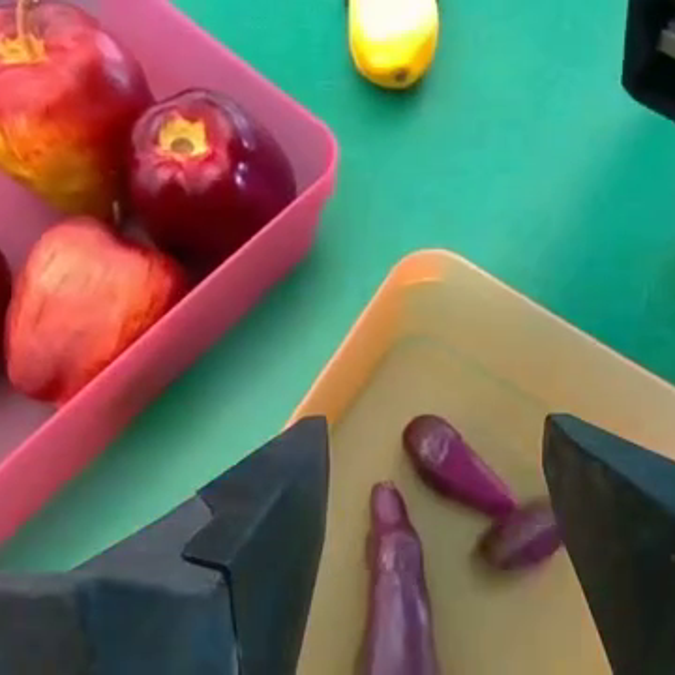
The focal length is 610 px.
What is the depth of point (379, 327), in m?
0.252
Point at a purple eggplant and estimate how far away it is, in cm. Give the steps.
Location: (452, 469)
Edge pixels: (410, 421), (495, 516)
Size in pixels = sqrt((495 - 410)^2 + (516 - 421)^2) = 127 px
Physical size ≈ 5.5 cm
Distance from the camera = focal length * physical size / size in pixels = 610 * 5.5 / 127 = 26.4 cm
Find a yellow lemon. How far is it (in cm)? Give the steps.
Location: (411, 36)
Edge pixels: (349, 44), (435, 44)
Size in pixels = 435 - 349 = 86 px
Physical size ≈ 4.5 cm
Distance from the camera = focal length * physical size / size in pixels = 610 * 4.5 / 86 = 31.9 cm
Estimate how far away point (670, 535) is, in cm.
6.7
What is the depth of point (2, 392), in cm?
26.6
